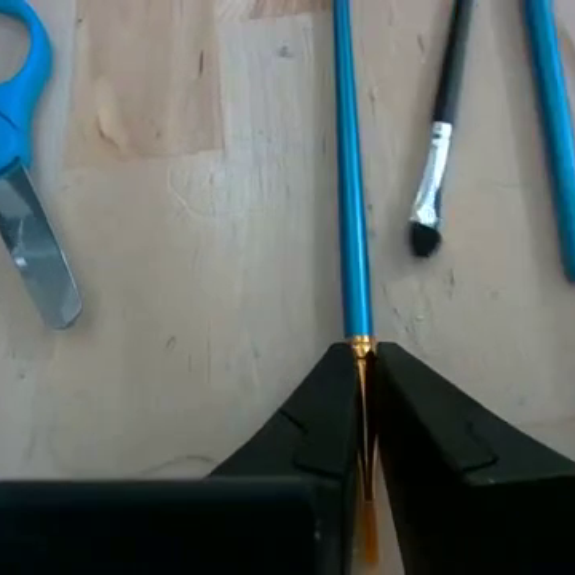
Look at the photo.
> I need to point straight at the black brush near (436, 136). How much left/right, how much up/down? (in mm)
Go 19 millimeters to the right and 44 millimeters up.
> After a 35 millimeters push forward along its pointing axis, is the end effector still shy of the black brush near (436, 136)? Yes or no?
Yes.
